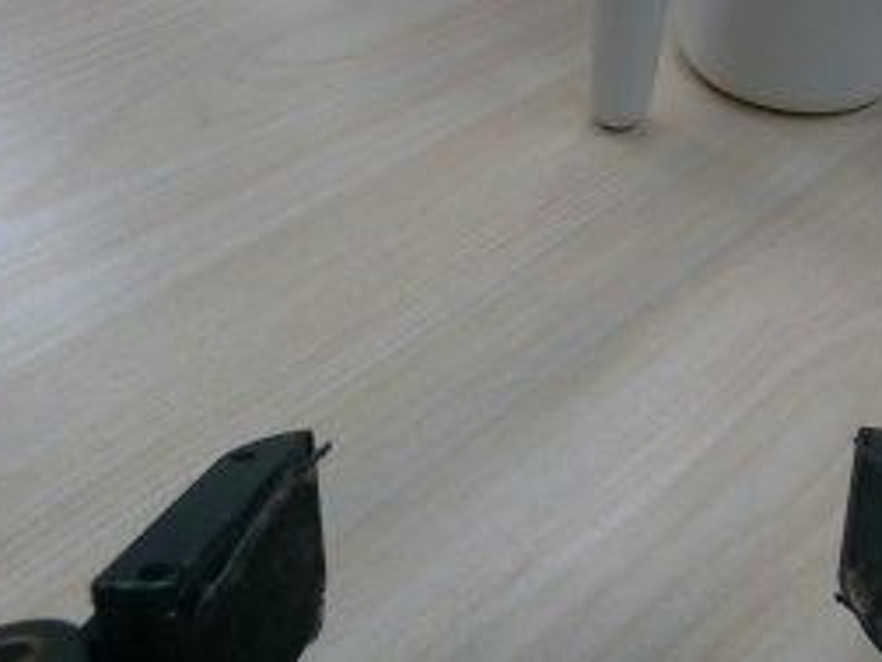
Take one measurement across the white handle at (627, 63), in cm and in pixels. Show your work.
Physical size: about 1.7 cm
Edge pixels: (592, 58), (654, 67)
Size in pixels = sqrt((654 - 592)^2 + (67 - 58)^2) = 63 px
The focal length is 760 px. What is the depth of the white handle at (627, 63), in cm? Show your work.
Distance from the camera = focal length * physical size / size in pixels = 760 * 1.7 / 63 = 20.5 cm
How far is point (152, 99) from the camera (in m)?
0.222
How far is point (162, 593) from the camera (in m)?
0.064
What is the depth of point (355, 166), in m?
0.205
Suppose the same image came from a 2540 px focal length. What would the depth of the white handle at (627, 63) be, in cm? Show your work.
Distance from the camera = focal length * physical size / size in pixels = 2540 * 1.7 / 63 = 68.5 cm
